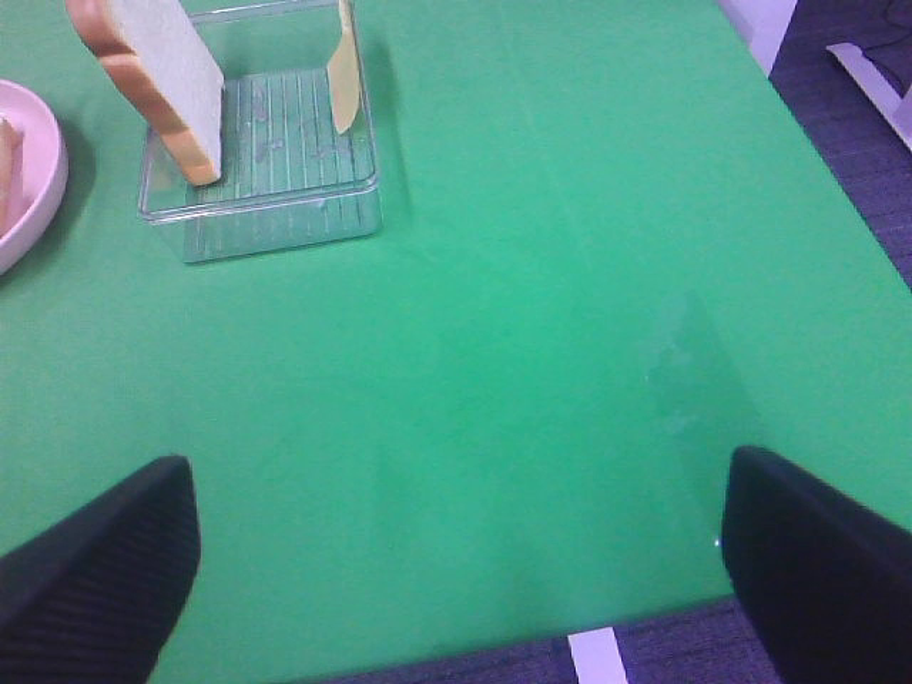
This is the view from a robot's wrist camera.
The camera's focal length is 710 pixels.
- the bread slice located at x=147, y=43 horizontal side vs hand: left
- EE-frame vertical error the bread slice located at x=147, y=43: up: 72 millimeters
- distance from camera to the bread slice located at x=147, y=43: 395 millimeters
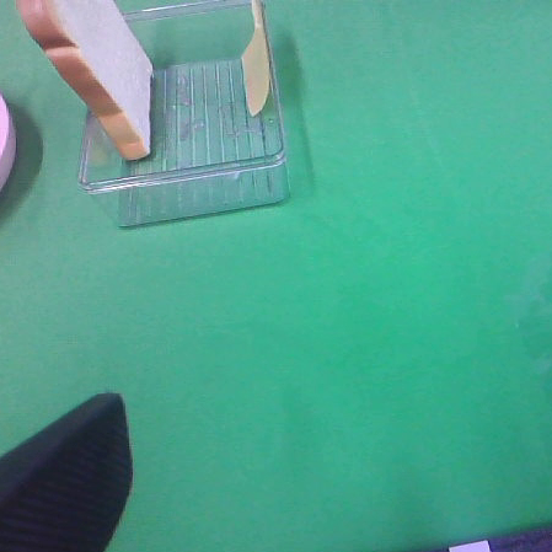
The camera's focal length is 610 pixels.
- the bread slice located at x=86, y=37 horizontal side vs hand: left
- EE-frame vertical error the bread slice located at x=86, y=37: up: 72 millimeters
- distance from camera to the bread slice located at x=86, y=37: 395 millimeters
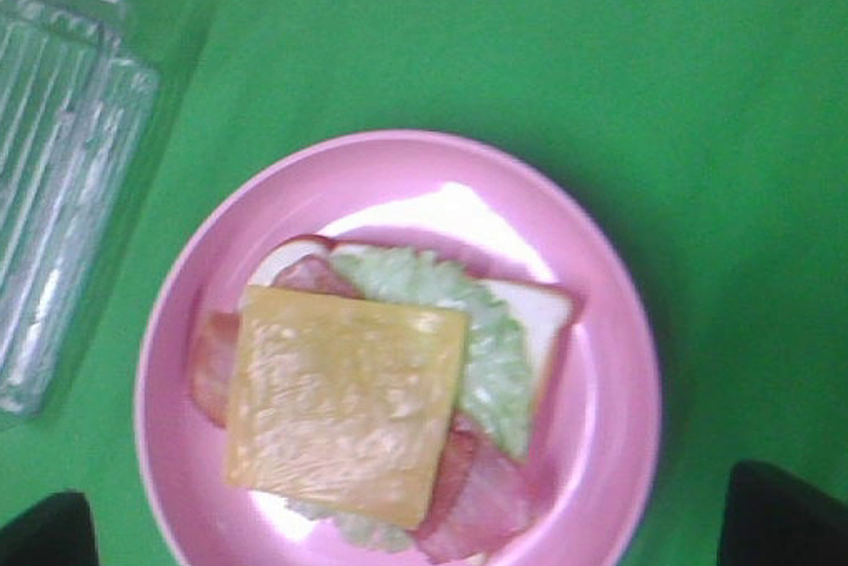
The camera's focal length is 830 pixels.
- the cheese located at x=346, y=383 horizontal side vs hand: left
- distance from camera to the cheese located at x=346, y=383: 312 millimeters
